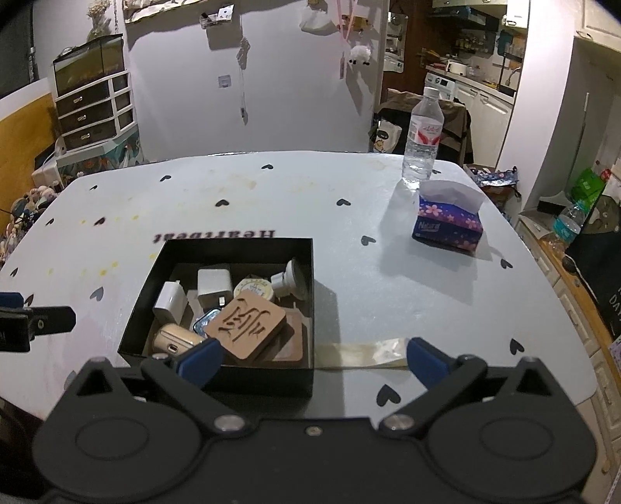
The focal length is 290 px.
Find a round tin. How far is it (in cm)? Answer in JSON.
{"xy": [254, 289], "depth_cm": 36.0}
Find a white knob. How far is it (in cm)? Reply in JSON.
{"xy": [289, 279], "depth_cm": 34.0}
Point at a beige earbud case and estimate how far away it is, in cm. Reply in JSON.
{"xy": [175, 341], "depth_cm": 27.3}
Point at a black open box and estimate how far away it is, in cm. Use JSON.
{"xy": [144, 306], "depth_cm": 29.0}
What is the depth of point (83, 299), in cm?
35.2
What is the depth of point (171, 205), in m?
0.534
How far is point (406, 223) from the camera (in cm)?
50.6
